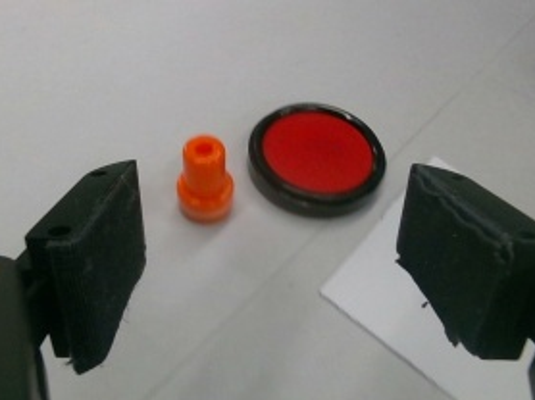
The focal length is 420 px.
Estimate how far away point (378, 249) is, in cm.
18.9
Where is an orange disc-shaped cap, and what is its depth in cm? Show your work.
Location: (206, 181)
Edge pixels: (200, 219), (212, 137)
Span in pixels = √((212 − 200)² + (219 − 137)²) = 83 px
Physical span ≈ 3.6 cm
Depth = focal length × physical span / span in pixels = 420 × 3.6 / 83 = 18.2 cm
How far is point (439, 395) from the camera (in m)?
0.155
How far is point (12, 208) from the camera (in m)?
0.186
